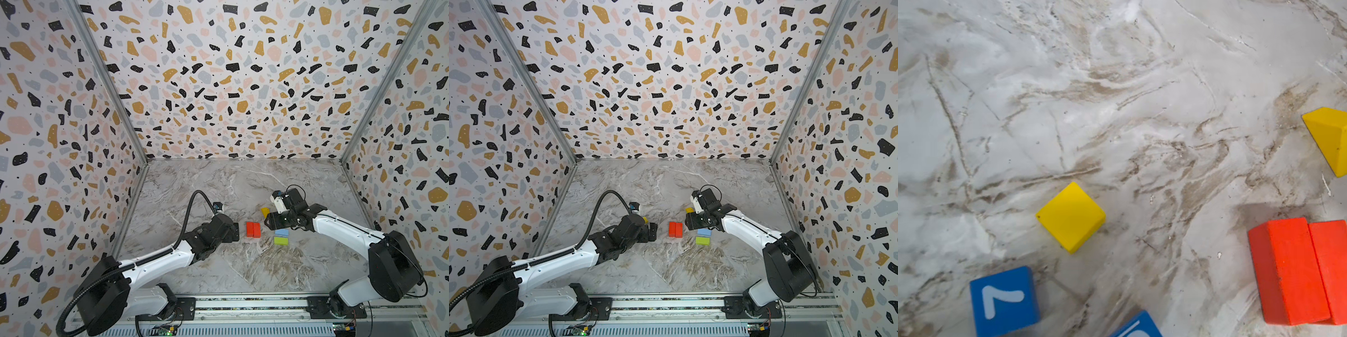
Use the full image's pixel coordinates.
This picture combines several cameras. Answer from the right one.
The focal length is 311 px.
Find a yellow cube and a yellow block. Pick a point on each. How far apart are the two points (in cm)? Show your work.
Yellow cube: pixel (1070, 217), depth ≈ 18.8 cm
Yellow block: pixel (1337, 140), depth ≈ 24.4 cm
Offset across the image ≈ 19.9 cm
Depth offset = 24.4 - 18.8 = 5.6 cm
Total distance = √(offset across the image² + depth offset²) = √(19.9² + 5.6²) = 20.7 cm
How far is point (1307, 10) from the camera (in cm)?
31.4
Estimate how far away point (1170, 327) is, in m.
0.20
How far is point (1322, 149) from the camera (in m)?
0.26
